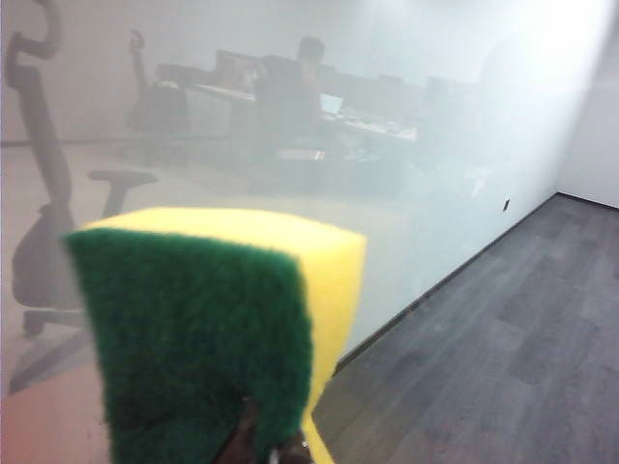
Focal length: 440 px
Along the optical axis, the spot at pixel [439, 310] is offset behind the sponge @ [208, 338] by 2.25 meters.
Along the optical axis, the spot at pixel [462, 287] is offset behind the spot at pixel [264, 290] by 2.58 meters.
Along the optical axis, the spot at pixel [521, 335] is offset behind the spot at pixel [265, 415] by 2.15 meters.
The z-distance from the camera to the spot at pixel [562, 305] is 2.66 meters.
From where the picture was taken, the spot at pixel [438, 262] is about 2.35 meters away.
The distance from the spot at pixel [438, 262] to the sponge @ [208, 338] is 2.35 meters.
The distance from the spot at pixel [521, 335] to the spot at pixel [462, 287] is 0.49 meters.
